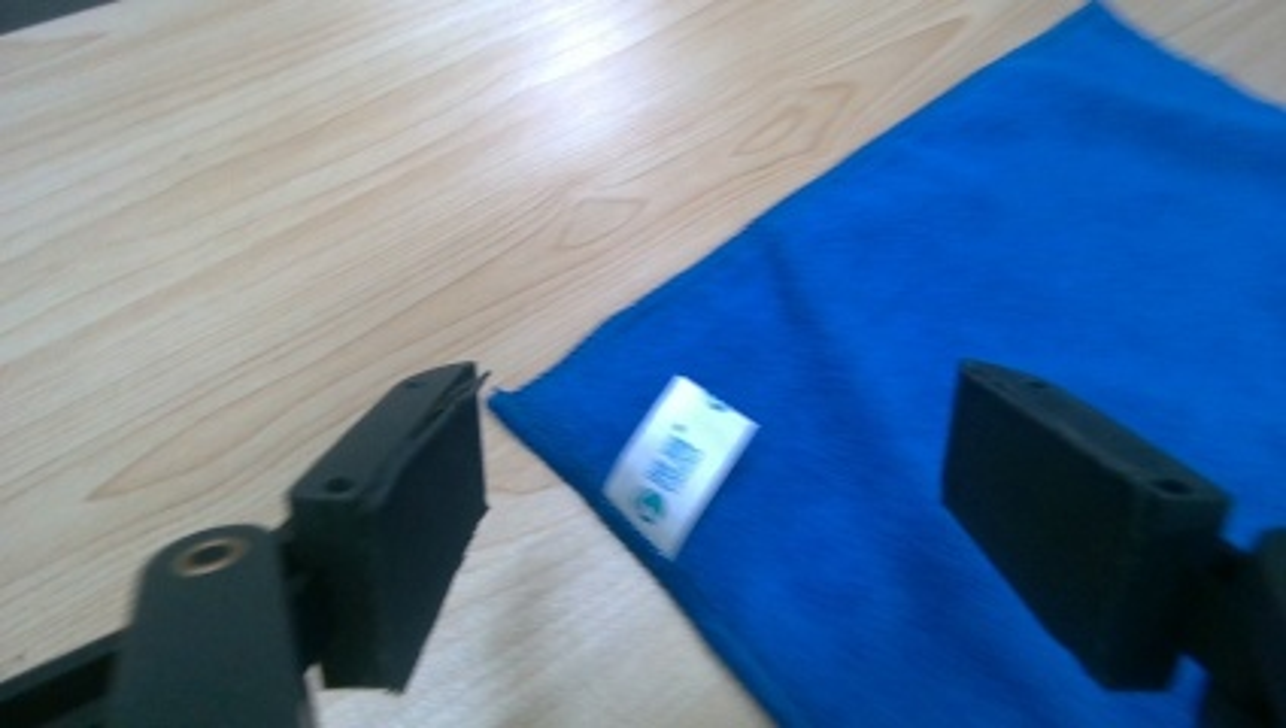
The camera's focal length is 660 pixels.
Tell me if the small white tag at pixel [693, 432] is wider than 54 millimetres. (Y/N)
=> N
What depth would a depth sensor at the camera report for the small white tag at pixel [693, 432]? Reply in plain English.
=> Looks like 161 millimetres.
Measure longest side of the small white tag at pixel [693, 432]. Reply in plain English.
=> Looks like 35 millimetres.
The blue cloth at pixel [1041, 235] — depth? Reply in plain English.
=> 204 millimetres, roughly.
